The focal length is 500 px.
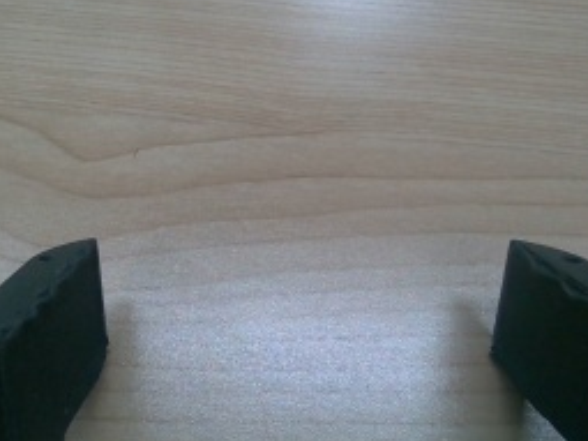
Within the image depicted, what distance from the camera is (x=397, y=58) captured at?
0.483 ft

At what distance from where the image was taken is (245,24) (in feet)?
0.494

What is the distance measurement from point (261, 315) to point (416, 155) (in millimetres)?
58

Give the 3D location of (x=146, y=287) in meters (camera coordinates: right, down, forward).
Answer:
(-0.032, 0.015, 0.107)

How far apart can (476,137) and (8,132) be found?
0.399ft

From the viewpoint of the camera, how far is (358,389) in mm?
100

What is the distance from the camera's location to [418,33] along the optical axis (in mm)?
153

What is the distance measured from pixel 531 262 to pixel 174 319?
0.068 meters

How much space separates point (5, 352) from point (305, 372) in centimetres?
5.9

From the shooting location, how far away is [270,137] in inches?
5.13

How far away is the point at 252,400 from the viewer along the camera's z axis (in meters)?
0.097

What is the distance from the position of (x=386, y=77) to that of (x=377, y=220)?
0.153 ft

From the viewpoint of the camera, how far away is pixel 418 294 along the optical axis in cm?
11.1

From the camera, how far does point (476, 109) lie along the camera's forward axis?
0.139 meters

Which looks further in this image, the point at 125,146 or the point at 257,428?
the point at 125,146

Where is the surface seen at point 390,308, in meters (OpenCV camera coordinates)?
(0.021, 0.019, 0.109)

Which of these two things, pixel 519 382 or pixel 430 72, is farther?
pixel 430 72

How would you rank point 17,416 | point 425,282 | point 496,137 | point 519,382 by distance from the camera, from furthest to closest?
point 496,137, point 425,282, point 519,382, point 17,416

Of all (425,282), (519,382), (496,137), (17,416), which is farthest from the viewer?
(496,137)

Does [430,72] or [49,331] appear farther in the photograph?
[430,72]

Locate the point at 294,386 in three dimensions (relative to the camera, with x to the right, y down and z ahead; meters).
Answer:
(0.000, 0.033, 0.099)

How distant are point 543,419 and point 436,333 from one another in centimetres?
2.5

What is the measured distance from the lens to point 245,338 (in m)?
0.103
